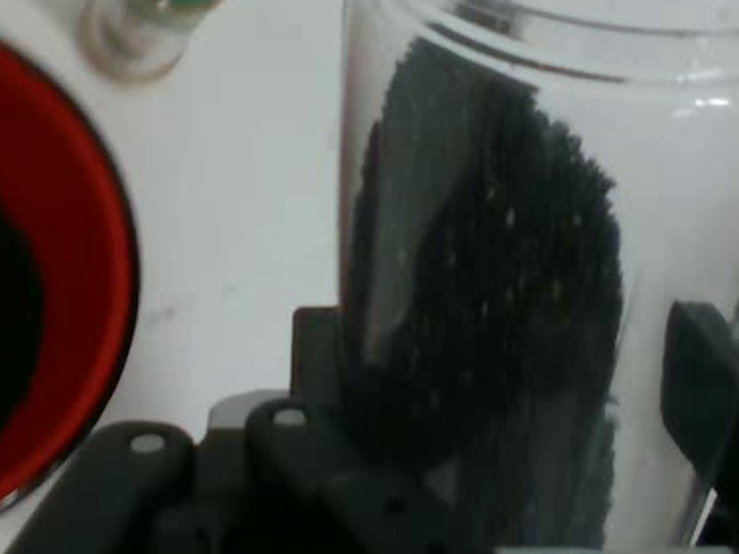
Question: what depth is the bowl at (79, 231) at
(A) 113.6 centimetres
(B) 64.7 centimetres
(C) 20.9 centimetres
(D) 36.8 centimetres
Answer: D

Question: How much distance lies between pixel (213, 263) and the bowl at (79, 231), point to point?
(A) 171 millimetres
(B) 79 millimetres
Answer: B

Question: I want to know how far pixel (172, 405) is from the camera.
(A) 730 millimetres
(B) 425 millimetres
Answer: B

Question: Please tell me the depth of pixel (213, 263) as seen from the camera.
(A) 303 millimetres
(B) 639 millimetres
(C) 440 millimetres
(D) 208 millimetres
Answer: C

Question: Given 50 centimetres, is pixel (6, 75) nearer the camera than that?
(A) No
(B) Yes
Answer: B

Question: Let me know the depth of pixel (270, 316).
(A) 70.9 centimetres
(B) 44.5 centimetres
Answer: B

